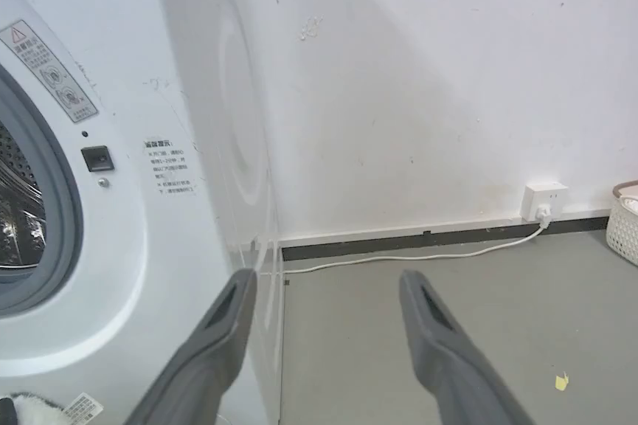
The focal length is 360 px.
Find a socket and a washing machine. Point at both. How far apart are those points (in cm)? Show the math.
Socket: at (543, 192), depth ~ 89.3 cm
Washing machine: at (62, 215), depth ~ 34.3 cm
Offset across the image ~ 82.3 cm
Depth offset = 89.3 - 34.3 = 55.0 cm
Total distance = sqrt(offset across the image**2 + depth offset**2) = sqrt(82.3**2 + 55.0**2) = 99.0 cm
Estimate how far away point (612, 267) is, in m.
0.852
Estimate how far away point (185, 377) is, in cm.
7.3
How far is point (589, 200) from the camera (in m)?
0.938
